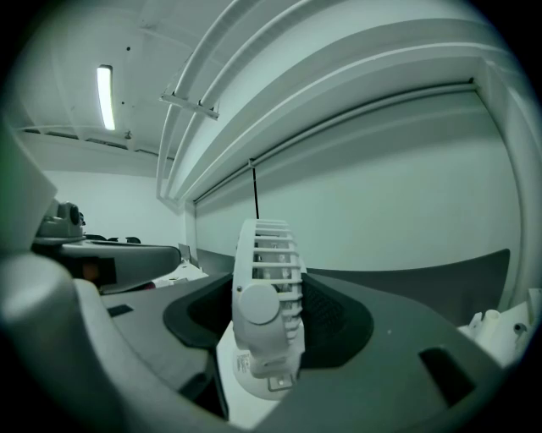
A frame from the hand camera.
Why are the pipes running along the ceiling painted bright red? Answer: They aren't red; they're white.
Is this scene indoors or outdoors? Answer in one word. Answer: Indoors
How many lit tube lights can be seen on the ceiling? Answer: Just one
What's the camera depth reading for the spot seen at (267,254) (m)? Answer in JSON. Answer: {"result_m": 0.09}
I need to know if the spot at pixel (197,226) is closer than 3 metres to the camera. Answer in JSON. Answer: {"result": true}
